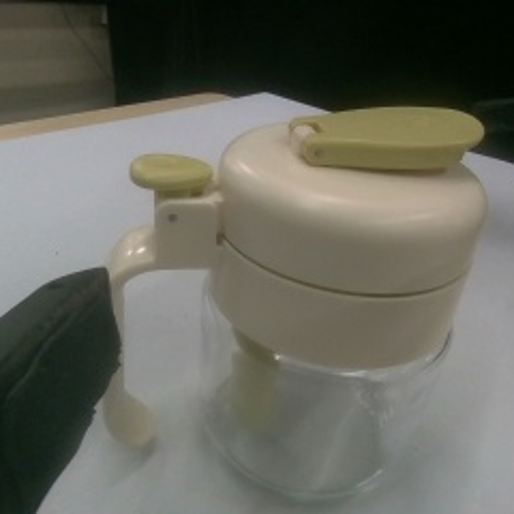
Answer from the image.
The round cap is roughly 4 cm across.
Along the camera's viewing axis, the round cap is 11 cm out.
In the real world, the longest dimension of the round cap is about 7 cm.
